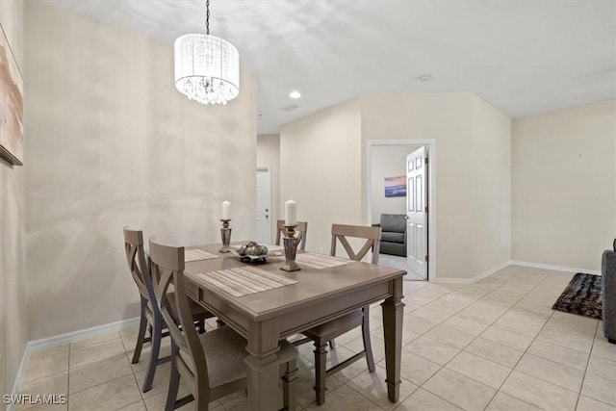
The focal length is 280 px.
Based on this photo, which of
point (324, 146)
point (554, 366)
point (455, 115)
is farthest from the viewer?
point (324, 146)

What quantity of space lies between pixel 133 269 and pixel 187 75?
4.24ft

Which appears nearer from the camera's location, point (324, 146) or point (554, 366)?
point (554, 366)

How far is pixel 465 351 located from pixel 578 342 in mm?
1031

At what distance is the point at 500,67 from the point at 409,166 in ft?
6.19

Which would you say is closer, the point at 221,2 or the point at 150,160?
the point at 221,2

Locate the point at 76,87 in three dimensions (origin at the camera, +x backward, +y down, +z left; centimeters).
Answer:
(-233, -97, 190)

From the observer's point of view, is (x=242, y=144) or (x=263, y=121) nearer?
(x=242, y=144)

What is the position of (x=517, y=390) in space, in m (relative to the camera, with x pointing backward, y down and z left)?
(-1.76, 1.14, -1.30)

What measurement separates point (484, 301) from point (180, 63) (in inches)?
151

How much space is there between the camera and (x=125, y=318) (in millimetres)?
2555

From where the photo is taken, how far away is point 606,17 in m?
2.40

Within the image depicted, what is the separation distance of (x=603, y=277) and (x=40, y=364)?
4.40m

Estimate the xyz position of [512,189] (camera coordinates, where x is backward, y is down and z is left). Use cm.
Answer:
(-519, -30, -374)

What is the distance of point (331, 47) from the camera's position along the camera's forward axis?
2.89 metres

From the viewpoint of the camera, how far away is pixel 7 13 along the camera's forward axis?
167 cm

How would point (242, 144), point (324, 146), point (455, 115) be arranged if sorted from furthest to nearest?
point (324, 146) > point (455, 115) > point (242, 144)

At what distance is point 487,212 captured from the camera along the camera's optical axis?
4.36 meters

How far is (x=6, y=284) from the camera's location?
5.13ft

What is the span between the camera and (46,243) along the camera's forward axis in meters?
2.20

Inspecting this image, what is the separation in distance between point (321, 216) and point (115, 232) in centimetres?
298

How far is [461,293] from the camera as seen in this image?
3.58m

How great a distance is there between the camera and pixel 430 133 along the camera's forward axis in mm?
4016
